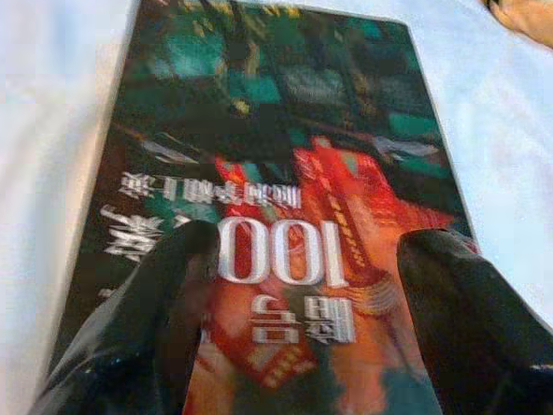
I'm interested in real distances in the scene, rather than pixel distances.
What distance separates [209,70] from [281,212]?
6.8cm

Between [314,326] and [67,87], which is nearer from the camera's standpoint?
[314,326]

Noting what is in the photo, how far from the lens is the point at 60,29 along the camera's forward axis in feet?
0.53

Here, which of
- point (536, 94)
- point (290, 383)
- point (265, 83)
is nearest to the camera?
point (290, 383)

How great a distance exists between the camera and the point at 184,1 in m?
0.17

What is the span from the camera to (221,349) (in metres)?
0.10

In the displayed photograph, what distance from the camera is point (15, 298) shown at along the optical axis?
0.11 metres

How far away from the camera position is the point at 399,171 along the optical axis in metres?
0.14

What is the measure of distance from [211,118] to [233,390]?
0.299 ft

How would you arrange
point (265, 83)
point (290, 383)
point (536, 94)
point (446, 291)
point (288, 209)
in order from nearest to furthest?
point (446, 291) < point (290, 383) < point (288, 209) < point (265, 83) < point (536, 94)

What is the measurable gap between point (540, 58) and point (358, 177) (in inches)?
5.71

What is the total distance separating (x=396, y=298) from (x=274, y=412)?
0.05 meters

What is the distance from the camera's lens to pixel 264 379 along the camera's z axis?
98 mm

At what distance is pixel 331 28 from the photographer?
17.9 centimetres

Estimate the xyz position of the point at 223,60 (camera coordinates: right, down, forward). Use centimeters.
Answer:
(-2.2, -6.0, 15.7)

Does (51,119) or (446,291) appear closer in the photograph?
(446,291)

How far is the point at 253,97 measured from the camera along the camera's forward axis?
14.9 centimetres

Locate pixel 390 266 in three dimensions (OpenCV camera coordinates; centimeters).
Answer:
(3.6, 1.9, 12.1)

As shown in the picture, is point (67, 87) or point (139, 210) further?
point (67, 87)

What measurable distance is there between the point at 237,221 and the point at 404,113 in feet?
0.29

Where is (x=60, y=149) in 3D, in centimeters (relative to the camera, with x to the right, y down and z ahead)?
(-7.3, -2.0, 13.0)

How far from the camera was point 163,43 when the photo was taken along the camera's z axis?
157mm

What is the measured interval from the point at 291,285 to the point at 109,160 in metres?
0.07
